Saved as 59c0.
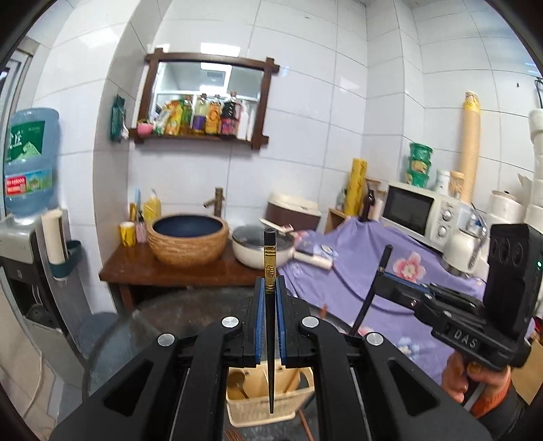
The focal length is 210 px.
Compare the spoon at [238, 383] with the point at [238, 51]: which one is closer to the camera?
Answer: the spoon at [238, 383]
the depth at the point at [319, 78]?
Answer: 1.068 m
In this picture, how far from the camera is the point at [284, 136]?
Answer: 1.146 m
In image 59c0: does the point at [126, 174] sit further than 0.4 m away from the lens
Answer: yes
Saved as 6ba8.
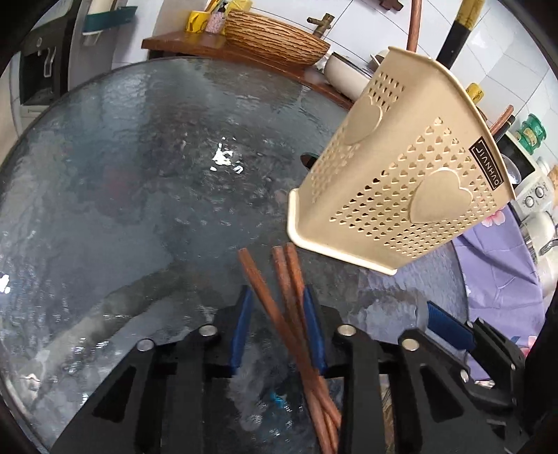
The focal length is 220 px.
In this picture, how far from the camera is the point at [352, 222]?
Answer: 0.144 m
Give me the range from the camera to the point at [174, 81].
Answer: 0.234 m
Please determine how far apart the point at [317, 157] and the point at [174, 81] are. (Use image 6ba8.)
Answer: 0.248 m
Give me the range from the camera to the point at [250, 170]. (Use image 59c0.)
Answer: 1.158 m
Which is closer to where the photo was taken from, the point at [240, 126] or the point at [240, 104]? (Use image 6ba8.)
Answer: the point at [240, 126]
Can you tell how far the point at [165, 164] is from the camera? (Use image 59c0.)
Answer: 0.998 m
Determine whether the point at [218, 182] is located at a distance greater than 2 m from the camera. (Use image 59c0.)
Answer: no
